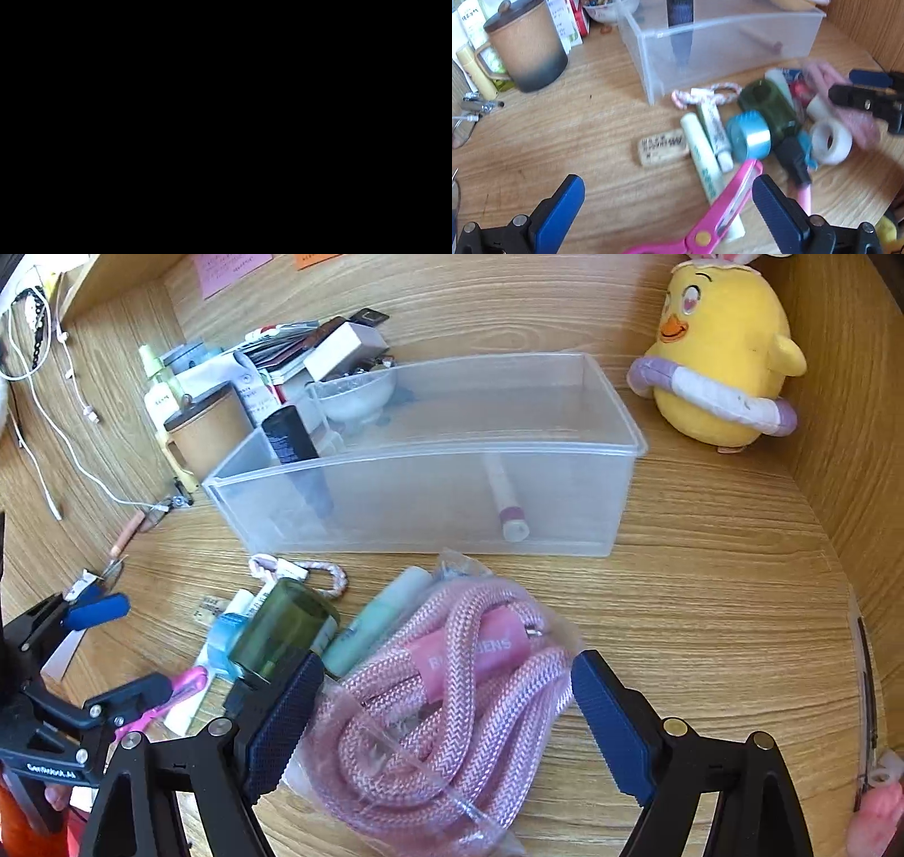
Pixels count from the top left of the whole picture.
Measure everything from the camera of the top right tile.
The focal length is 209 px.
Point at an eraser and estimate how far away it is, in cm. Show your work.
Pixel: (662, 146)
Opposite edges: (638, 154), (686, 141)
Span in pixels = √((686 - 638)² + (154 - 141)²) = 50 px
Real span ≈ 4.0 cm
Distance = focal length · real span / span in pixels = 209 · 4.0 / 50 = 16.7 cm
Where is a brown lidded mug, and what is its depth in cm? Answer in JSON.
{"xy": [530, 45], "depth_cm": 19.3}
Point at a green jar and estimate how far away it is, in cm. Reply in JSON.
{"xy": [767, 106], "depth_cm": 15.0}
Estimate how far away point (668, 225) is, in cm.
13.4
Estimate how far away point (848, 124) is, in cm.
12.3
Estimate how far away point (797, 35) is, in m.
0.21
